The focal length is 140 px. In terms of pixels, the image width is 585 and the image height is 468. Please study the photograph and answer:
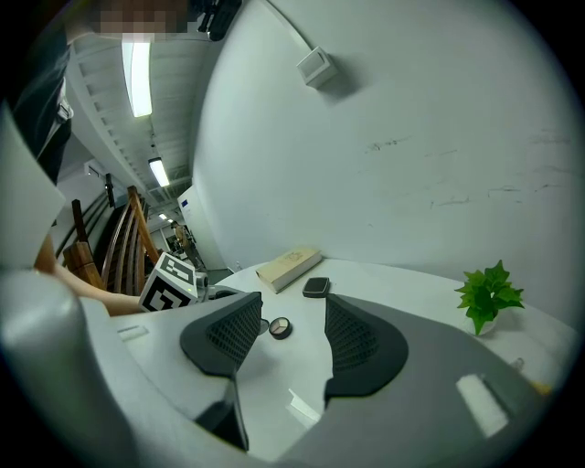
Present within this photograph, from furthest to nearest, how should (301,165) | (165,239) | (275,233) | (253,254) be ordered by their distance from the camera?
(165,239)
(253,254)
(275,233)
(301,165)

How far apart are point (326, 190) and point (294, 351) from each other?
0.417 metres

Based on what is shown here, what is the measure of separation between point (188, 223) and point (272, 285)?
3485 mm

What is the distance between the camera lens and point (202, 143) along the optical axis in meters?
1.191

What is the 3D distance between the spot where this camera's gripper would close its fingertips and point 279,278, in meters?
0.322

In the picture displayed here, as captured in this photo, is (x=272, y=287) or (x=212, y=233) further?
(x=212, y=233)

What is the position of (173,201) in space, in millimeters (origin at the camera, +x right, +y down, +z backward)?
(-3646, -870, -3378)

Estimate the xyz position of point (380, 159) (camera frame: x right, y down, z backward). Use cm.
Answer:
(20.4, -16.5, -27.0)

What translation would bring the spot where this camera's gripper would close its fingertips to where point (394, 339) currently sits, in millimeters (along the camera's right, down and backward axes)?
(50, -7, 65)

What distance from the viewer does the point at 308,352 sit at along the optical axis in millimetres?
201

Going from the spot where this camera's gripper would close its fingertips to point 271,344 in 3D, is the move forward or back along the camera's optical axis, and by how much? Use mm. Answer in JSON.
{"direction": "forward", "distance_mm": 132}

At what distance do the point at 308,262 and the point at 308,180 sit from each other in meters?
0.284

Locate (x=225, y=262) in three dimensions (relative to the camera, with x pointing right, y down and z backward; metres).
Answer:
(-1.474, 0.712, -2.786)

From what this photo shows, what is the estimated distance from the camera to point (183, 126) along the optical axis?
1.400 metres

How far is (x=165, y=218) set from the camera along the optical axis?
355.5 cm

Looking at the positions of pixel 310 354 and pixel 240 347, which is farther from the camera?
pixel 310 354

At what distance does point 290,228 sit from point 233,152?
60.9 cm

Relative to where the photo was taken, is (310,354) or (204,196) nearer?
(310,354)

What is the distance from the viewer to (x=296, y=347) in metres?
0.216

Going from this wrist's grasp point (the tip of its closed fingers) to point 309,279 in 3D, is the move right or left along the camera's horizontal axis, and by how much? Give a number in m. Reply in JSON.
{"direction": "right", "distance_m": 0.056}

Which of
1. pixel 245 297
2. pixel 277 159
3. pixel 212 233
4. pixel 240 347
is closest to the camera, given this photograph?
pixel 240 347

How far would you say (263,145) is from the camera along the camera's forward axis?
21.08 inches

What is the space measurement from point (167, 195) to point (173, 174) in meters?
0.827

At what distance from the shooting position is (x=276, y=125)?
17.34 inches

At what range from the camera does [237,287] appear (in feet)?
1.707

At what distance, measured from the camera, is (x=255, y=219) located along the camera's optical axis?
0.859 metres

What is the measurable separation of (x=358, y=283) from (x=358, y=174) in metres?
0.286
